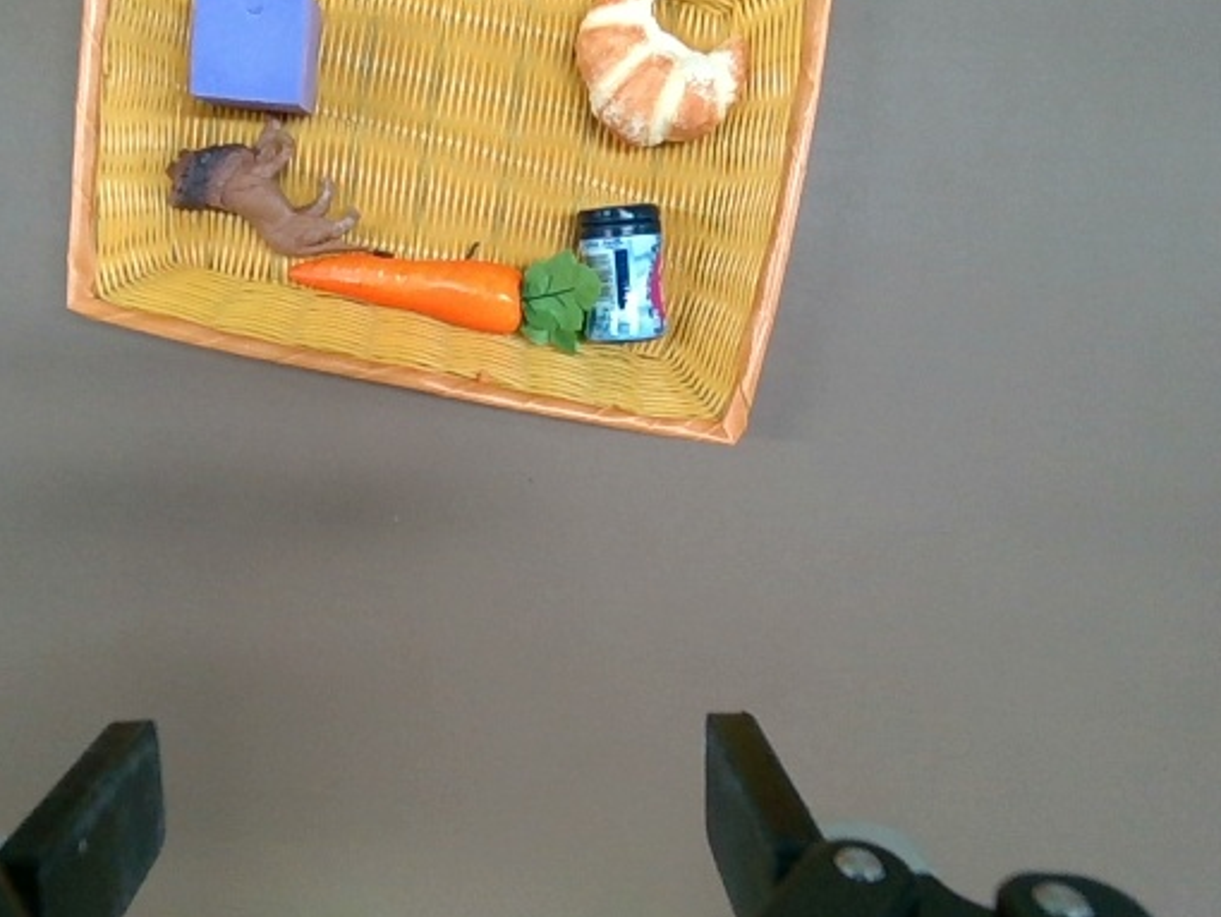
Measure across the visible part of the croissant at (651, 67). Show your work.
Actual size ≈ 9.8 cm
Endpoints: (583, 19), (724, 118)
Size in pixels = sqrt((724 - 583)^2 + (118 - 19)^2) = 172 px
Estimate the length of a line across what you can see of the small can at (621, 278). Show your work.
Actual size ≈ 7.7 cm
Endpoints: (619, 207), (624, 341)
Size in pixels = sqrt((624 - 619)^2 + (341 - 207)^2) = 134 px
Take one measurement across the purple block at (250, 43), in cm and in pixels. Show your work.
Actual size ≈ 6.6 cm
Endpoints: (192, 39), (317, 49)
Size in pixels = sqrt((317 - 192)^2 + (49 - 39)^2) = 125 px
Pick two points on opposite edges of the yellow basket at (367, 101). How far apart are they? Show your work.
Actual size ≈ 39.6 cm
Endpoints: (82, 45), (801, 186)
Size in pixels = sqrt((801 - 82)^2 + (186 - 45)^2) = 733 px
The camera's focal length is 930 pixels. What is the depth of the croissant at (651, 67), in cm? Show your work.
Depth = focal length * actual size / size in pixels = 930 * 9.8 / 172 = 53.0 cm
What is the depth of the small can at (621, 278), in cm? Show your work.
Depth = focal length * actual size / size in pixels = 930 * 7.7 / 134 = 53.4 cm
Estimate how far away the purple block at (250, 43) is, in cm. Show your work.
Depth = focal length * actual size / size in pixels = 930 * 6.6 / 125 = 49.1 cm
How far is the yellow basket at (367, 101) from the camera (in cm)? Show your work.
Depth = focal length * actual size / size in pixels = 930 * 39.6 / 733 = 50.2 cm
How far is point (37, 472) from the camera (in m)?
0.593
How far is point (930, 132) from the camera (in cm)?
57.1
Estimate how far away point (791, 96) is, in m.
0.513
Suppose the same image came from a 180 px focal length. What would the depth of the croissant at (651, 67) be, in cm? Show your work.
Depth = focal length * actual size / size in pixels = 180 * 9.8 / 172 = 10.3 cm
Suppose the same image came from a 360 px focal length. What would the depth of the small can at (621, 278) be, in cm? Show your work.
Depth = focal length * actual size / size in pixels = 360 * 7.7 / 134 = 20.7 cm
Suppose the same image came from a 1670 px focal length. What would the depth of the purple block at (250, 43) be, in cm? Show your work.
Depth = focal length * actual size / size in pixels = 1670 * 6.6 / 125 = 88.2 cm
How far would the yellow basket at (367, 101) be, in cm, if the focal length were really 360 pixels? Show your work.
Depth = focal length * actual size / size in pixels = 360 * 39.6 / 733 = 19.4 cm
